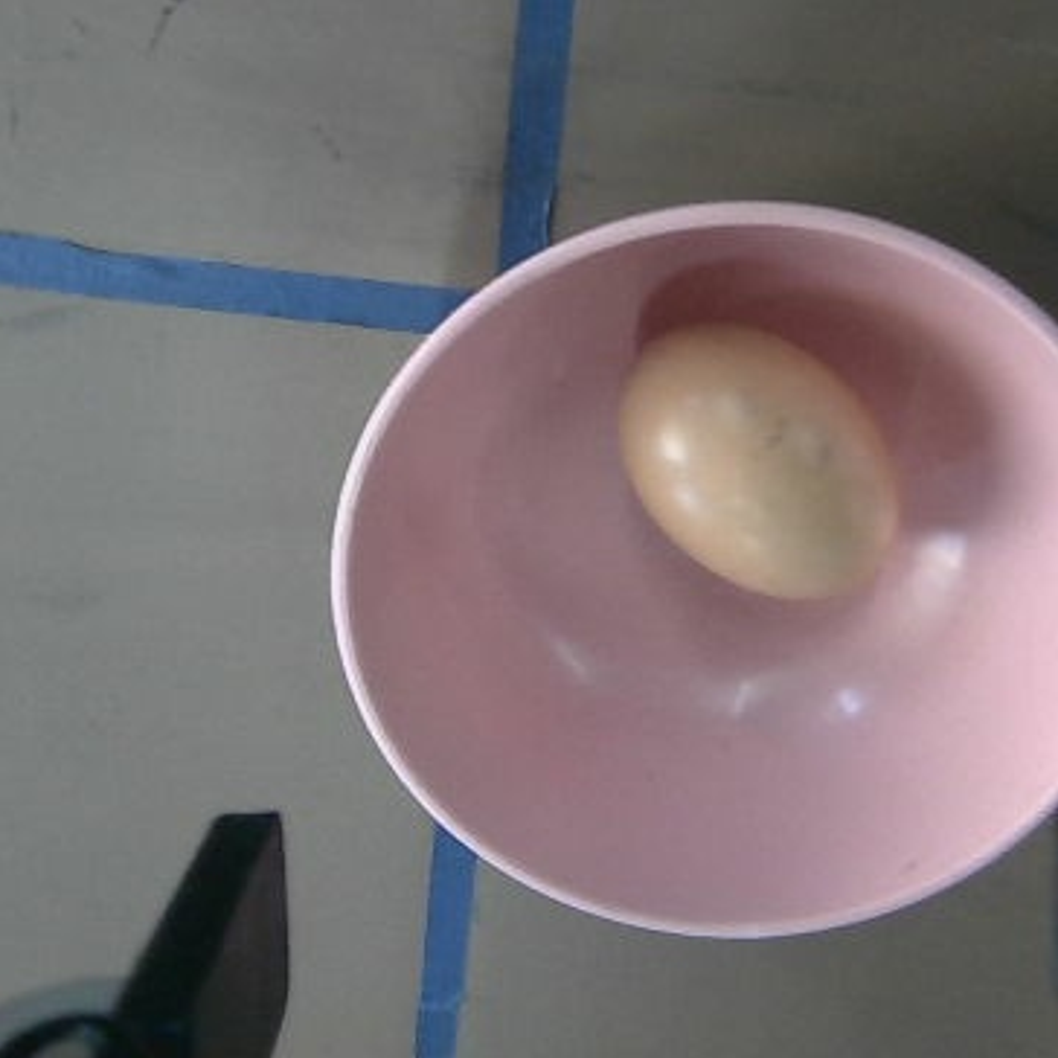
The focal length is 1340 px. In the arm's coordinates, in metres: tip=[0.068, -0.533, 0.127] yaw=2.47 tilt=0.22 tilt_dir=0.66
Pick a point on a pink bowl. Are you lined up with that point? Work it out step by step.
Pink bowl: pixel (576, 771)
Where the gripper would land: (650, 521)
Gap right in the picture ≈ -0.014 m
Gap up in the picture ≈ -0.050 m
Picture right, in the arm's axes = (cos(yaw), sin(yaw)) = (cos(2.47), sin(2.47)) = (-0.783, 0.622)
Picture up, in the arm's axes = (-sin(yaw), cos(yaw)) = (-0.622, -0.783)
Move = gap right × picture right + gap up × picture up = -0.014 × (-0.783, 0.622) + (-0.050) × (-0.622, -0.783) = (0.042, 0.030) m
Target = tip + move = (0.068, -0.533) + (0.042, 0.030) = (0.110, -0.503) m
Length of the move = √(0.042² + 0.030²) = 0.052 m
Lined up (within 0.02 m)? 0.052 ≥ 0.02, so no
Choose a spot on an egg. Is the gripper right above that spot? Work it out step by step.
Egg: pixel (760, 457)
Where the gripper would land: (650, 521)
Gap right in the picture ≈ 0.019 m
Gap up in the picture ≈ 0.015 m
Picture right, in the arm's axes = (cos(yaw), sin(yaw)) = (cos(2.47), sin(2.47)) = (-0.783, 0.622)
Picture up, in the arm's axes = (-sin(yaw), cos(yaw)) = (-0.622, -0.783)
Move = gap right × picture right + gap up × picture up = 0.019 × (-0.783, 0.622) + 0.015 × (-0.622, -0.783) = (-0.024, 0.000) m
Target = tip + move = (0.068, -0.533) + (-0.024, 0.000) = (0.044, -0.533) m
Length of the move = √((-0.024)² + 0.000²) = 0.024 m
Lined up (within 0.02 m)? 0.024 ≥ 0.02, so no
